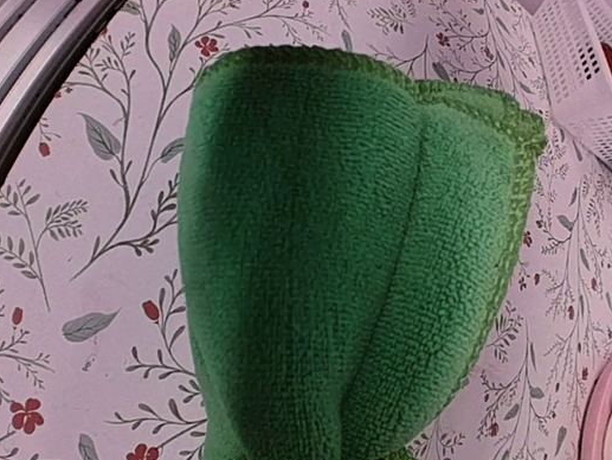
Is the camera more than 40 mm away from the spot at (404, 435)? Return a boolean.
Answer:
True
What's the distance to the spot at (422, 234) from the camera position? Give it in mm.
Answer:
Around 75 mm.
What is the depth value of the spot at (206, 200)? Give it in mm.
Answer:
Around 79 mm.
Compute the depth of the spot at (178, 346) in camera coordinates. Give it in mm.
Answer:
Around 192 mm.
Give me the range from the camera to the spot at (329, 139). Give it in mm.
Answer:
Around 79 mm.
Distance between the spot at (329, 139) and the spot at (580, 97) please
Give it in mm.
Answer:
Around 440 mm.
